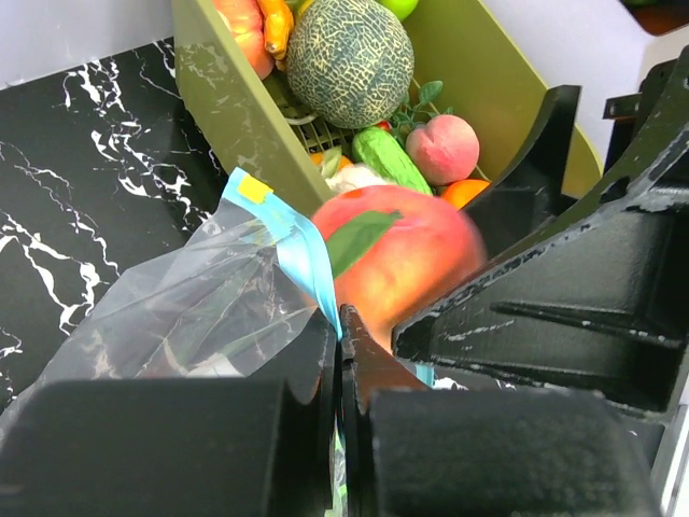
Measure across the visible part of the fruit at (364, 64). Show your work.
True span ≈ 11.5 cm
Endpoints: (286, 64), (412, 64)
Apparent span = 412 − 286 = 126 px
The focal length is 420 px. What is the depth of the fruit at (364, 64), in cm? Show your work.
Depth = focal length × true span / apparent span = 420 × 11.5 / 126 = 38.3 cm
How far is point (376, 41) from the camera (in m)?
0.352
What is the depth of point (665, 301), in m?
0.116
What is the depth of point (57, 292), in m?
0.320
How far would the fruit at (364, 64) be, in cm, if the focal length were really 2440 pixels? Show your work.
Depth = focal length × true span / apparent span = 2440 × 11.5 / 126 = 222.7 cm
